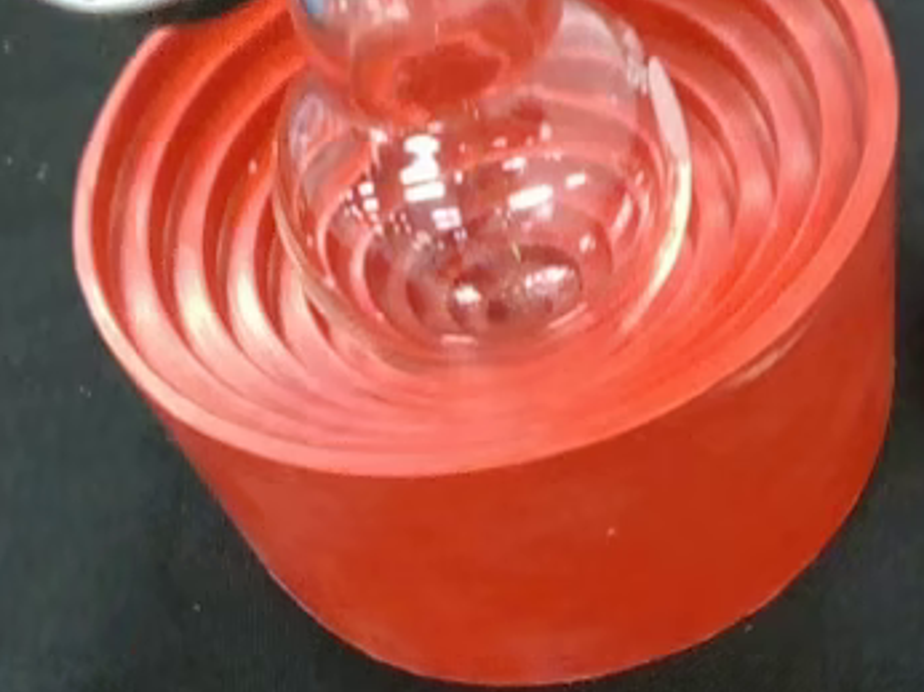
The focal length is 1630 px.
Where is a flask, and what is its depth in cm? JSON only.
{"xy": [479, 175], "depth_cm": 18.3}
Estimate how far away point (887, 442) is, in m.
0.208
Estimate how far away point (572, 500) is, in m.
0.167
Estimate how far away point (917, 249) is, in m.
0.224
